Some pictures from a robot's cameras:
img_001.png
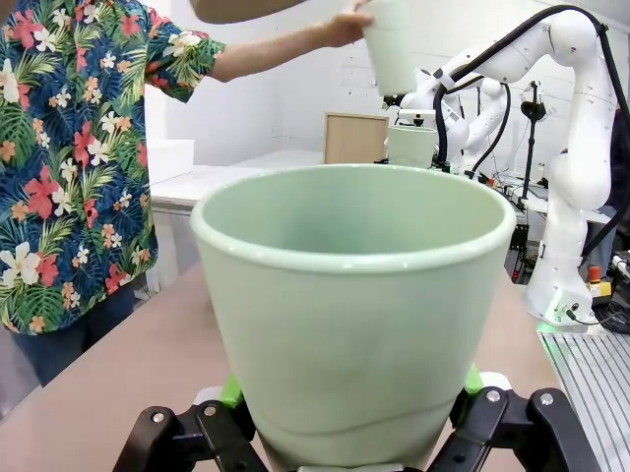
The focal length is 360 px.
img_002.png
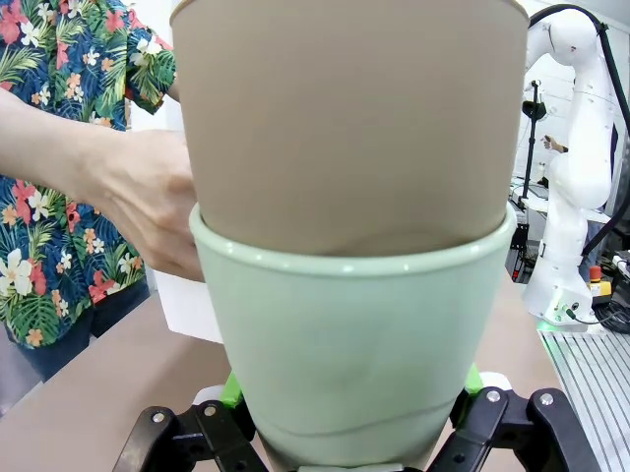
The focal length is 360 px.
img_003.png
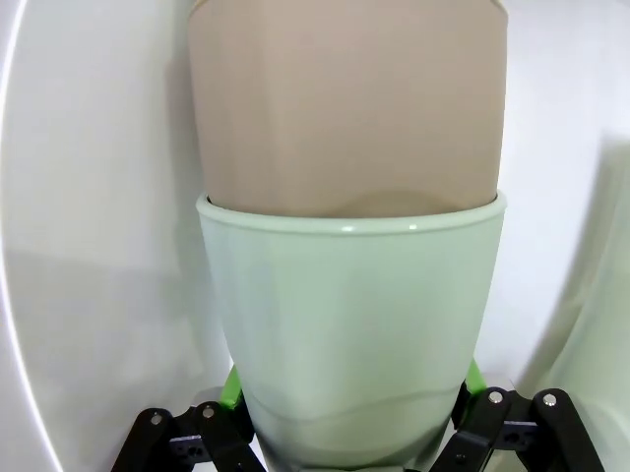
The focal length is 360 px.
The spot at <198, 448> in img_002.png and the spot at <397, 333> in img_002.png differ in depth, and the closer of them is the spot at <397, 333> in img_002.png.
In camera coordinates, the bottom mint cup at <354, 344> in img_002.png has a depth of 0.065 m.
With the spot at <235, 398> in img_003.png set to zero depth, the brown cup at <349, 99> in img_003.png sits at -0.048 m.
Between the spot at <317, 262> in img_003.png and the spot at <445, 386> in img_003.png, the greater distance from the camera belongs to the spot at <445, 386> in img_003.png.
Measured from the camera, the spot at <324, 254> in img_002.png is 0.061 m away.
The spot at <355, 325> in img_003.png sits 0.067 m from the camera.
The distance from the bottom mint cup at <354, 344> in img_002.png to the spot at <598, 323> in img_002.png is 0.982 m.
